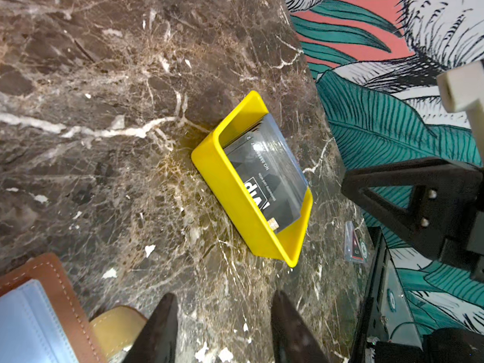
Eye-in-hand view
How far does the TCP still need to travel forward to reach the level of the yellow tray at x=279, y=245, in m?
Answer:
0.098m.
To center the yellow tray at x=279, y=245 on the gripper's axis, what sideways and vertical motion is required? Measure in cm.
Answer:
5.0cm to the right / 6.9cm down.
